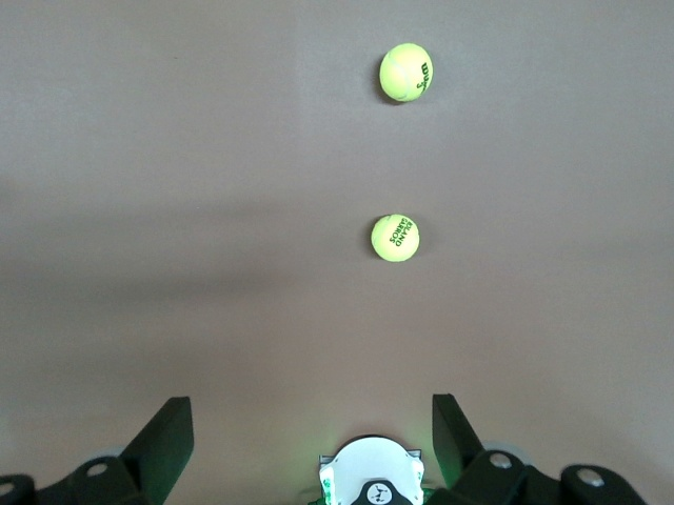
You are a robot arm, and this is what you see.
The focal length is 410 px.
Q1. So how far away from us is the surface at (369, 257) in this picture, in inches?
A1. 24.8 in.

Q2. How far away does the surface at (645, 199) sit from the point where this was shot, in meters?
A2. 0.624 m.

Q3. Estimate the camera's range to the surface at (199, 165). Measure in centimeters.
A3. 57.6 cm.

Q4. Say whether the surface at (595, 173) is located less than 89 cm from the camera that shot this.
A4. Yep.

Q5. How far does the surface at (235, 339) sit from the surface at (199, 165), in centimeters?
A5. 27.8 cm.

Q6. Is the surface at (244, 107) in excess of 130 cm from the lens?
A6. Nope.

